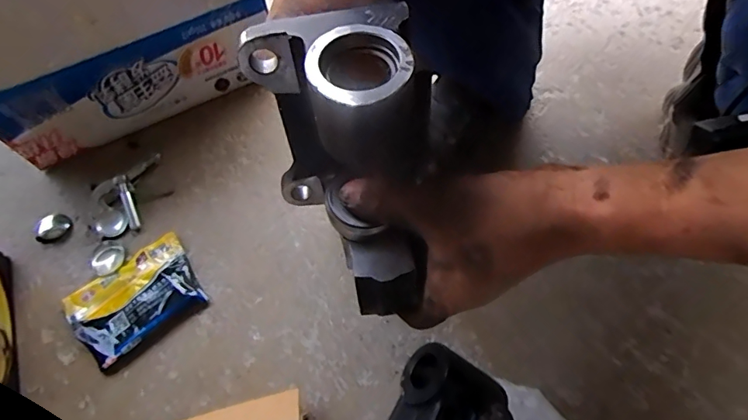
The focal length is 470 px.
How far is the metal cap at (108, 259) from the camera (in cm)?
47.0
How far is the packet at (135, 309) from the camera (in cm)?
45.0
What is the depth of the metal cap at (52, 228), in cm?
48.7
